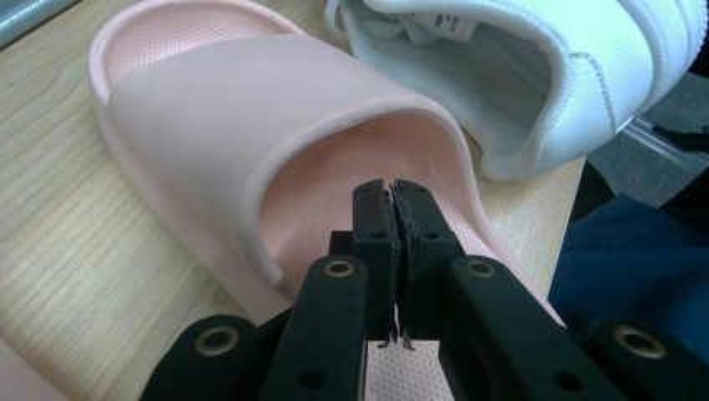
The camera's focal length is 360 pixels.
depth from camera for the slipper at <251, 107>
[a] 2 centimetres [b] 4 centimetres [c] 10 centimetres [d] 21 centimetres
c
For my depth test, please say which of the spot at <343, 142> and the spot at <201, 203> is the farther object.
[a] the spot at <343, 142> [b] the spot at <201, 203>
a
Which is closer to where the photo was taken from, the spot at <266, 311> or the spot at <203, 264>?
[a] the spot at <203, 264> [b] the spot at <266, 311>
b
